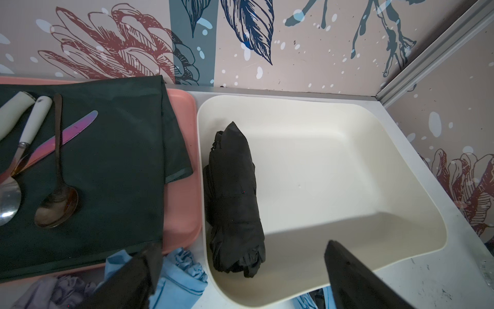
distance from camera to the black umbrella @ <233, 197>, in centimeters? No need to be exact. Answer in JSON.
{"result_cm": 21}
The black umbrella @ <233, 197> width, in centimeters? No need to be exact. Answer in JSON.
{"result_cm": 7}
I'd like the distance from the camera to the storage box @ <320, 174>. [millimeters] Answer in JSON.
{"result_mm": 343}
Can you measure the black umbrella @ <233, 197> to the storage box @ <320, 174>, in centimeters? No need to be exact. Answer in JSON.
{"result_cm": 21}
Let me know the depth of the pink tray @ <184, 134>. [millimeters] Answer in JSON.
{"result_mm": 309}
